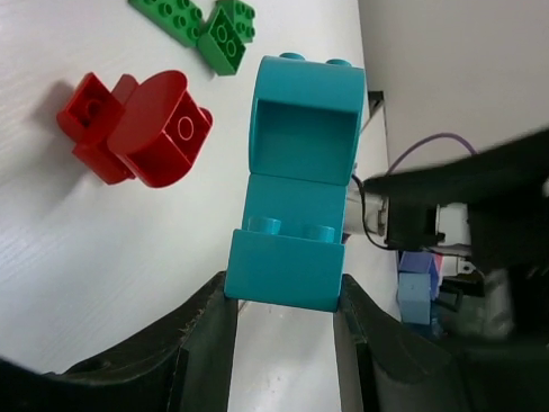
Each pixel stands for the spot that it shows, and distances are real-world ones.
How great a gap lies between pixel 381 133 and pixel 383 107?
5.0 cm

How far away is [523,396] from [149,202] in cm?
33.2

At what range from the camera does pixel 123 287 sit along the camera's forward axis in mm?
323

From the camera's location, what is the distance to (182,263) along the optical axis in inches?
14.93

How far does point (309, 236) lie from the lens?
5.12 inches

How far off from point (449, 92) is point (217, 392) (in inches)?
31.29

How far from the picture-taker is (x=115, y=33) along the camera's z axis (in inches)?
12.02

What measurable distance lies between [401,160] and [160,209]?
0.656 m

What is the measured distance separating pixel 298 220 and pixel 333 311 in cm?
3.0

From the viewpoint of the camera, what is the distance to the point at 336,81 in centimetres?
13.0

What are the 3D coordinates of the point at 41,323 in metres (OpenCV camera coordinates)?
(-0.139, 0.070, 0.268)

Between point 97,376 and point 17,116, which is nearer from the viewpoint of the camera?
point 97,376

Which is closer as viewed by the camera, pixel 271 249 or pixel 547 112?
pixel 271 249

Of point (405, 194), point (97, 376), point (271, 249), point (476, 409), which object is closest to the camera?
point (476, 409)

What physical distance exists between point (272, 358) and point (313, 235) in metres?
0.431

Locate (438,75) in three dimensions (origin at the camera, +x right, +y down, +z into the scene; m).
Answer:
(0.293, -0.233, 0.779)

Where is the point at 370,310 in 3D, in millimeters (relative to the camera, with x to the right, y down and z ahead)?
(23, 25, 104)

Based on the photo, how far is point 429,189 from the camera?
0.205 meters

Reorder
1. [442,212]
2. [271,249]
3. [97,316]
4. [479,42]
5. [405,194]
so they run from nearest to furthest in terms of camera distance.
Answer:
[271,249] < [405,194] < [97,316] < [442,212] < [479,42]

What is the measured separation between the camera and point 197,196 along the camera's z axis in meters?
0.391

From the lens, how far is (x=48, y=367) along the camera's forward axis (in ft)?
0.900

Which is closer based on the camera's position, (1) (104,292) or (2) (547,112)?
(1) (104,292)

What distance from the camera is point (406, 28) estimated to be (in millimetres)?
760
